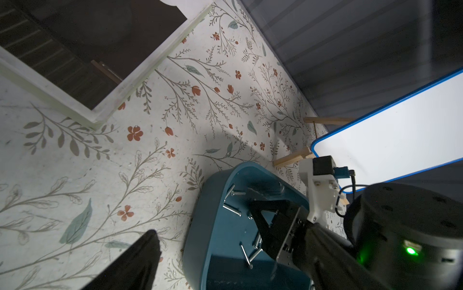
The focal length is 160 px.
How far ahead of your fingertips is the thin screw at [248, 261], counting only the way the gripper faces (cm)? 9.0
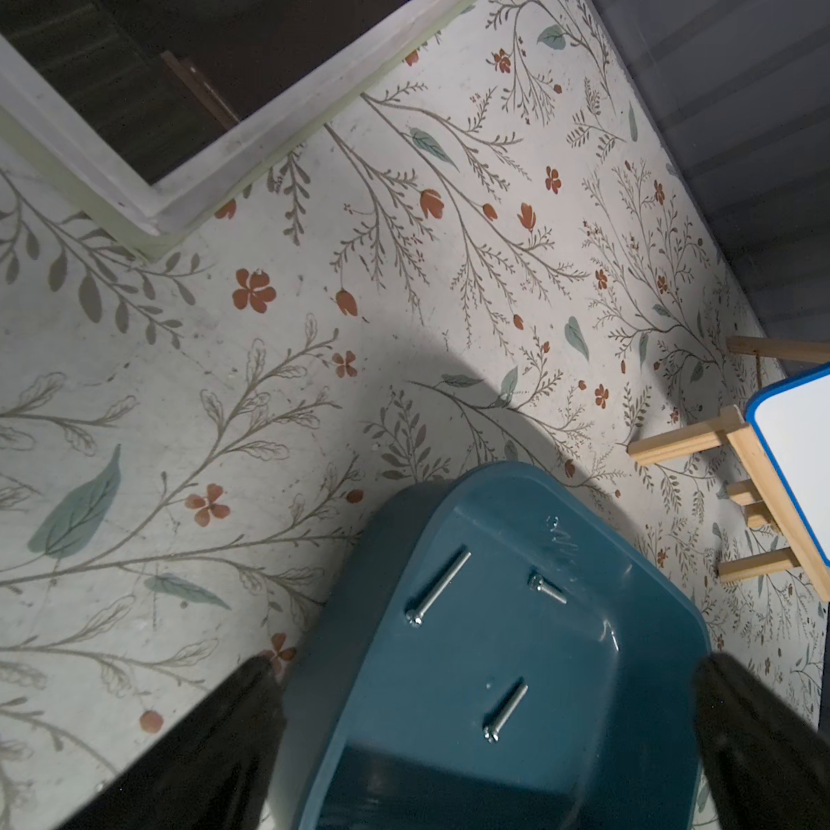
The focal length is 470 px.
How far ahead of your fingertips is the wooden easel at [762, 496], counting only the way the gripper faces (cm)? 19.6
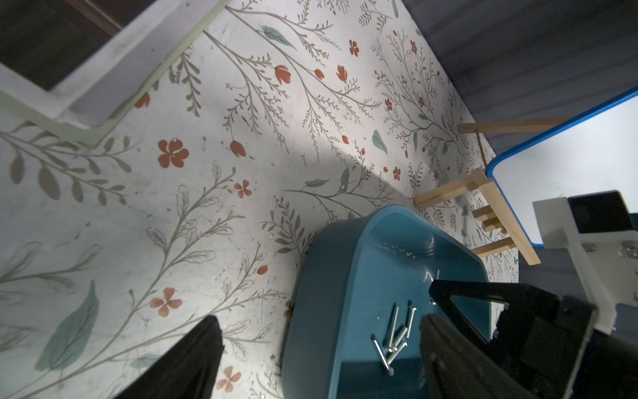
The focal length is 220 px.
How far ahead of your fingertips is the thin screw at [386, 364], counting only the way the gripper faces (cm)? 6.5
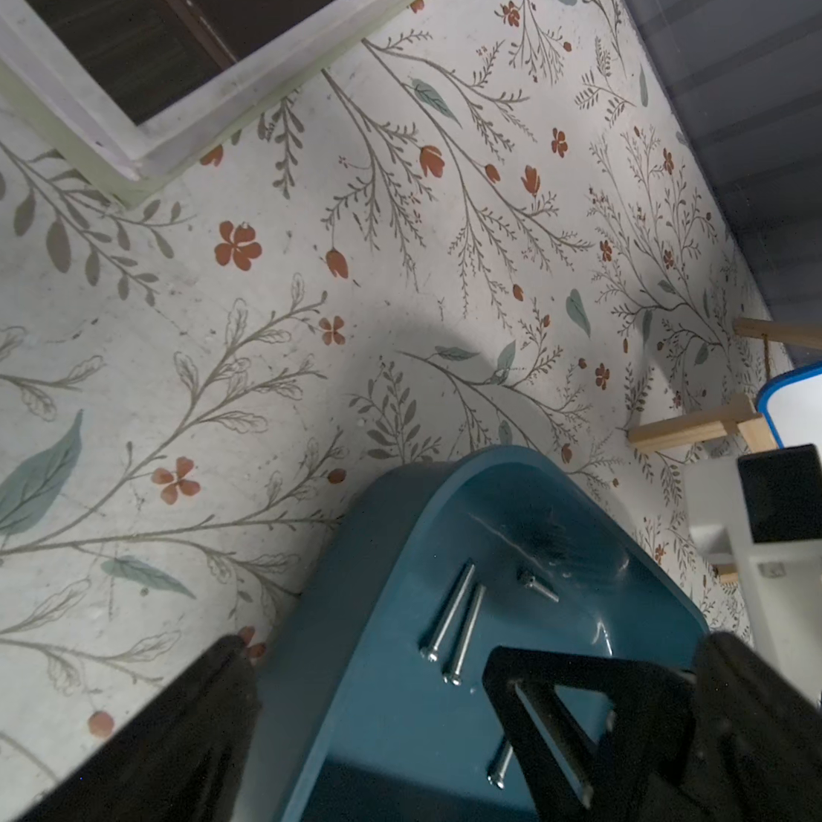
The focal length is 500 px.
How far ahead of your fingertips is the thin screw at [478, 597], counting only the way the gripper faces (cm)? 11.0
